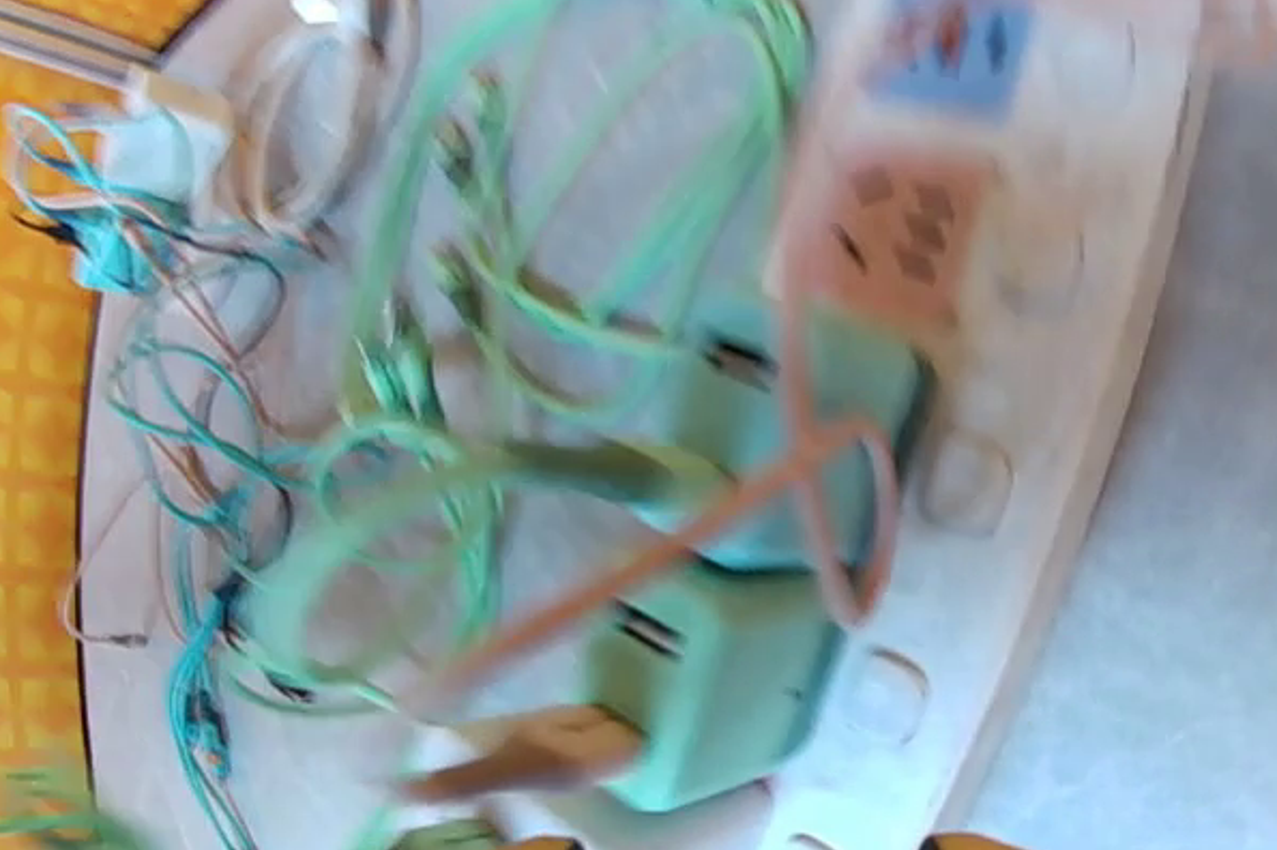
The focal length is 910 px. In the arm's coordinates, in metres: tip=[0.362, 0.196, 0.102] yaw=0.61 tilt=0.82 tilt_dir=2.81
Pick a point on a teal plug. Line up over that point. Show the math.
Teal plug: at (709, 662)
Spot straight below the gripper: (982, 718)
Offset right in the picture ≈ -0.027 m
Offset up in the picture ≈ 0.016 m
Picture right, in the arm's axes = (cos(yaw), sin(yaw)) = (cos(0.61), sin(0.61)) = (0.820, 0.573)
Picture up, in the arm's axes = (-sin(yaw), cos(yaw)) = (-0.573, 0.820)
Move = offset right × picture right + offset up × picture up = -0.027 × (0.820, 0.573) + 0.016 × (-0.573, 0.820) = (-0.031, -0.002) m
New position = tip + move = (0.362, 0.196) + (-0.031, -0.002) = (0.331, 0.194) m
Length of the move = √((-0.031)² + (-0.002)²) = 0.031 m
Lined up before the move (within 0.02 m)? 0.031 ≥ 0.02, so no
